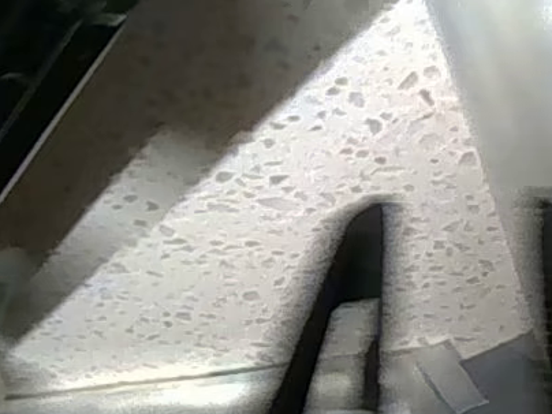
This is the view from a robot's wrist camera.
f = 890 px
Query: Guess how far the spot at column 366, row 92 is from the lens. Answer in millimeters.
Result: roughly 166 millimeters
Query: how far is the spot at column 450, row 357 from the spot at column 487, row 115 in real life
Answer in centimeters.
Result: roughly 10.8 centimeters
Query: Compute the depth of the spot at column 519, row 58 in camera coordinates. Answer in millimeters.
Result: roughly 146 millimeters
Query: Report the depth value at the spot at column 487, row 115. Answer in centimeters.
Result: roughly 16.0 centimeters
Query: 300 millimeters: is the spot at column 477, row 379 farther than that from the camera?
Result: no
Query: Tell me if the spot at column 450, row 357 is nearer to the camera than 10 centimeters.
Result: no
